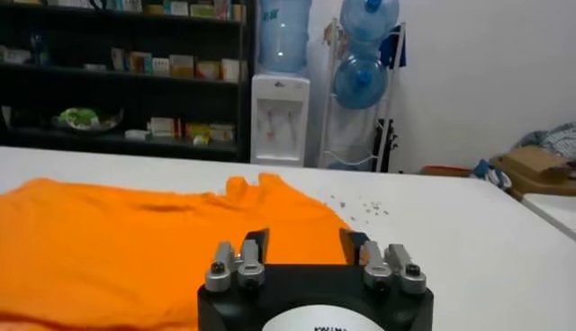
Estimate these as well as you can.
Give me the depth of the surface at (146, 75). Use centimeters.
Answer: 165.1 cm or so.
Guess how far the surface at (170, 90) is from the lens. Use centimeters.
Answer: I'd say 187.1 cm.
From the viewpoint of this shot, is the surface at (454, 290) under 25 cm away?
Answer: No
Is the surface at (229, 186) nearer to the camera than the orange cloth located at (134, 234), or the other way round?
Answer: The orange cloth located at (134, 234) is closer to the camera.
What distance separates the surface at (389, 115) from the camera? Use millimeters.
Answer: 1556 mm from the camera.
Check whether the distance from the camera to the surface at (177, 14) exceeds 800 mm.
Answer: Yes
